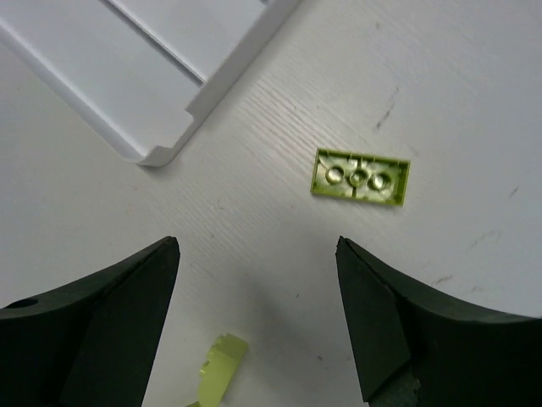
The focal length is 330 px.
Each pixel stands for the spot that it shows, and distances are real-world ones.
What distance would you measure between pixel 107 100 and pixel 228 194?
0.130 m

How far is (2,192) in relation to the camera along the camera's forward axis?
296 mm

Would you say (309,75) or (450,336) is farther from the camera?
(309,75)

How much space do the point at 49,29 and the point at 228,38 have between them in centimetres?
16.0

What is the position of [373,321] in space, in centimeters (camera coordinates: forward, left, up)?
(9.8, -3.0, -3.3)

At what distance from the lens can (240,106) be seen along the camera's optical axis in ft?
0.856

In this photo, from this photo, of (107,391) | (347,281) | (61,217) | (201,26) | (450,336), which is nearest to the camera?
(450,336)

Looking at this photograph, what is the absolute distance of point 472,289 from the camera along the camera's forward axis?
23.9 centimetres

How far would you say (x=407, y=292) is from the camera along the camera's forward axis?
0.087 m

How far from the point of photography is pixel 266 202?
0.853 feet

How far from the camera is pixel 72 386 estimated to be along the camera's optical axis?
0.237 ft

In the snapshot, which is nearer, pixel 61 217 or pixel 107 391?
pixel 107 391

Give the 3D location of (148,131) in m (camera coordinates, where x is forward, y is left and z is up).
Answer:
(0.270, 0.100, 0.063)

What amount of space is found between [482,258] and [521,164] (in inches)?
2.80

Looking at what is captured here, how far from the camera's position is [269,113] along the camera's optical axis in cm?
25.8

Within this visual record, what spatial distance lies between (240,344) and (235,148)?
0.153 m

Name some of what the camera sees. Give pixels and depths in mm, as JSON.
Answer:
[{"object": "upside-down lime brick", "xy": [361, 177], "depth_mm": 231}]

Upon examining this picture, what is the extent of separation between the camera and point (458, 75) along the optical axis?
0.236m
